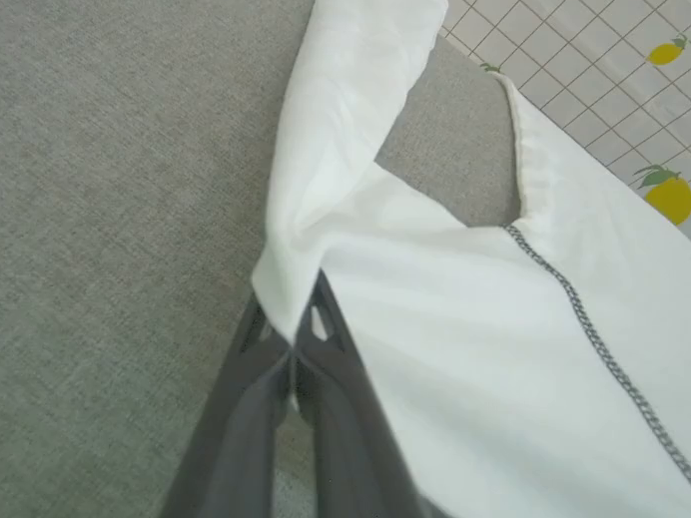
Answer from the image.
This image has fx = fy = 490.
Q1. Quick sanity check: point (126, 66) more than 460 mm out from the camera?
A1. no

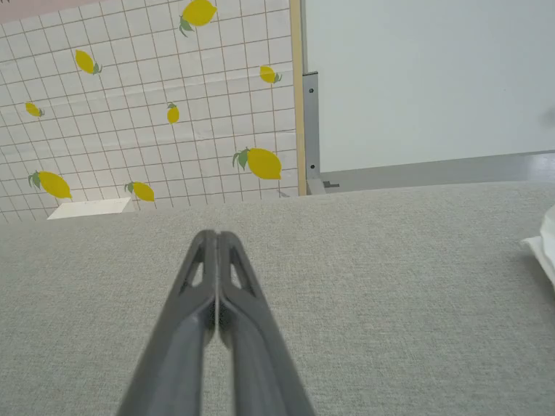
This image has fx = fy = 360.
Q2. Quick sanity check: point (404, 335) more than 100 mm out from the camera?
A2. yes

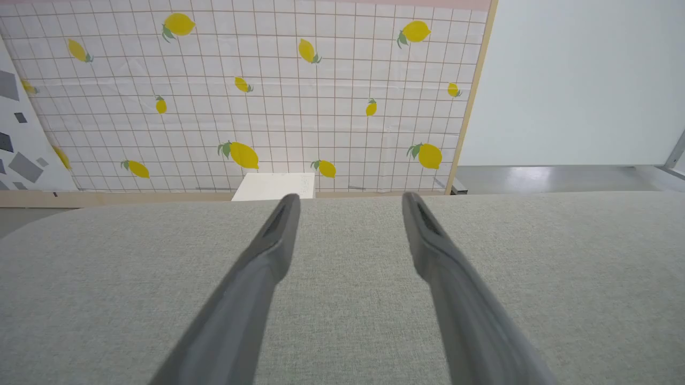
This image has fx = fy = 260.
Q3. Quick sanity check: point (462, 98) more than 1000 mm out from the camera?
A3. no

